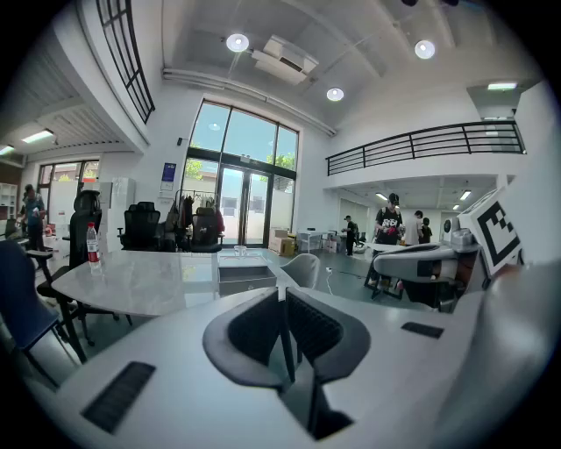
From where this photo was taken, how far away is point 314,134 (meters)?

Looks like 4.50 meters.

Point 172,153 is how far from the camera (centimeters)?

Close to 245 centimeters.

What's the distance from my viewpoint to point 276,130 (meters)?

Approximately 4.05 meters.

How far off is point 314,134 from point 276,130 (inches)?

About 60 inches.

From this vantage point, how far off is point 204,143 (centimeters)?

The depth is 302 centimeters.

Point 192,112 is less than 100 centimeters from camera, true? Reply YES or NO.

NO

